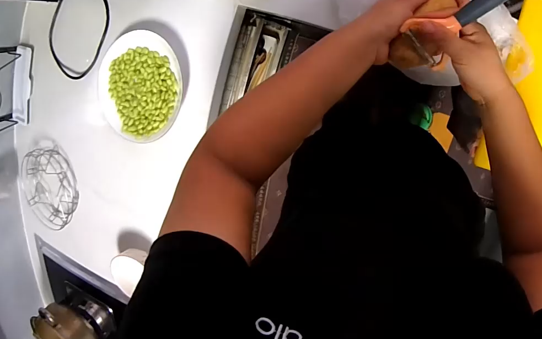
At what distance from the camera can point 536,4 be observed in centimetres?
37.8

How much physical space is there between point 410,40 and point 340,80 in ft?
0.295

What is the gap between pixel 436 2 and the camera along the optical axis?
0.326 meters

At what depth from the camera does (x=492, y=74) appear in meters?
0.282

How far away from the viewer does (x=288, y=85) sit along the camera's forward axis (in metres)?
0.331

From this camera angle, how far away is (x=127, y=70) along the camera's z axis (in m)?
0.593

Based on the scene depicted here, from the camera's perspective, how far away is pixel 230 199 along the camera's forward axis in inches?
12.44

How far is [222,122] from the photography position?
0.353 m

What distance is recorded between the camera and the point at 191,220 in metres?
0.296

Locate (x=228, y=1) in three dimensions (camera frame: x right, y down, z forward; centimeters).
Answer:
(-8.7, -28.4, 53.5)

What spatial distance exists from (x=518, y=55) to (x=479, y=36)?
211 millimetres

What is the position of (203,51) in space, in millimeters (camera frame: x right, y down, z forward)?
(-128, -205, 574)

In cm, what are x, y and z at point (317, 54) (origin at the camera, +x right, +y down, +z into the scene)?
(4.4, -11.6, 32.8)

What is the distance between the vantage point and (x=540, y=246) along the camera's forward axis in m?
0.250
